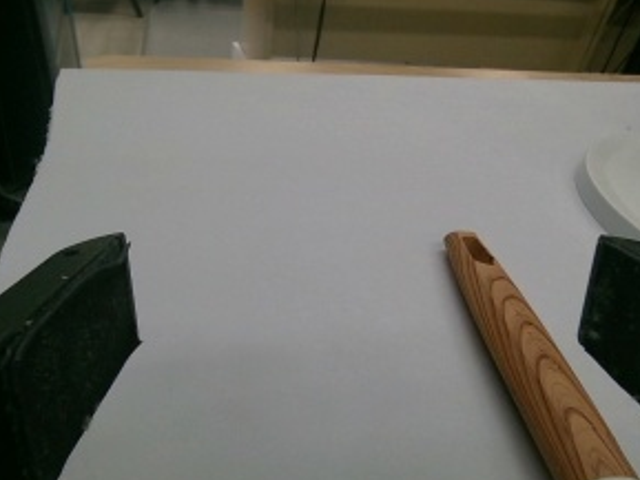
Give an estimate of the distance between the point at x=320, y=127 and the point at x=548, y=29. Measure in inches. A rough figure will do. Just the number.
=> 65
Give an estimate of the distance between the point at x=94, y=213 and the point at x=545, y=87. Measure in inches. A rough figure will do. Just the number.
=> 16
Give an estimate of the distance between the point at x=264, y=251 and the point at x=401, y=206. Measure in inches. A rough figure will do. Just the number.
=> 3
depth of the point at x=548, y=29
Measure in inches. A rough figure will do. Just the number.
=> 65
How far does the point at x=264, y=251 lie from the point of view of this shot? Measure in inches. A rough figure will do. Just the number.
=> 8
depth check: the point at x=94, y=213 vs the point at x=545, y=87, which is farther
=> point at x=545, y=87
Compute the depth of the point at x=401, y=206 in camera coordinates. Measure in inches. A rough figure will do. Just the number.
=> 10
